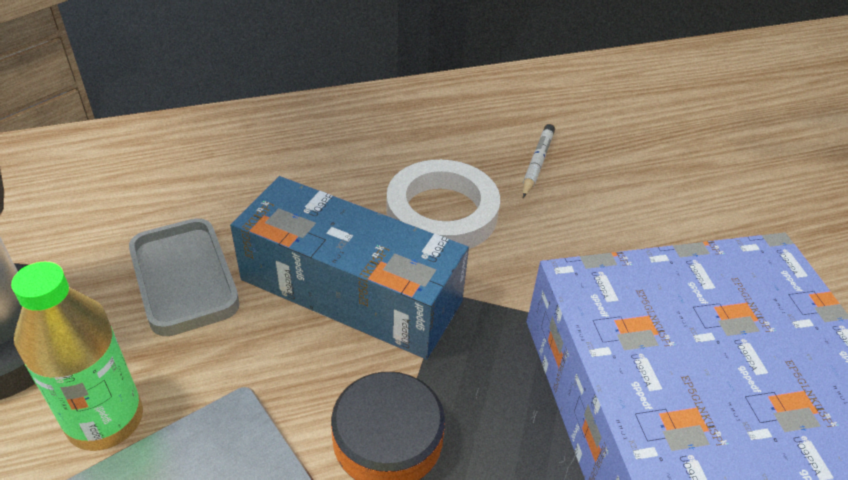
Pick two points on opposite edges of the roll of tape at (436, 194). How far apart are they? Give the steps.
Physical span ≈ 11.6 cm
Edges: (394, 177), (497, 218)
Apparent span = √((497 − 394)² + (218 − 177)²) = 111 px
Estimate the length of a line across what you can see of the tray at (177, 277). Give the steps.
Physical span ≈ 7.8 cm
Edges: (139, 288), (227, 265)
Apparent span = √((227 − 139)² + (288 − 265)²) = 91 px
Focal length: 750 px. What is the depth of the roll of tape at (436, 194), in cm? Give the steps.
Depth = focal length × physical span / apparent span = 750 × 11.6 / 111 = 78.4 cm
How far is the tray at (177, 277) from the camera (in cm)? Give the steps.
Depth = focal length × physical span / apparent span = 750 × 7.8 / 91 = 64.3 cm
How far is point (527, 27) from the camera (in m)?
2.563
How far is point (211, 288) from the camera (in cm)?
67.7
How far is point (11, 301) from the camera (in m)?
0.578
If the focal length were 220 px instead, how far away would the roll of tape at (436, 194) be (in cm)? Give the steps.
Depth = focal length × physical span / apparent span = 220 × 11.6 / 111 = 23.0 cm
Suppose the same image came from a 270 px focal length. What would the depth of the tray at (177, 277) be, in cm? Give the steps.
Depth = focal length × physical span / apparent span = 270 × 7.8 / 91 = 23.1 cm
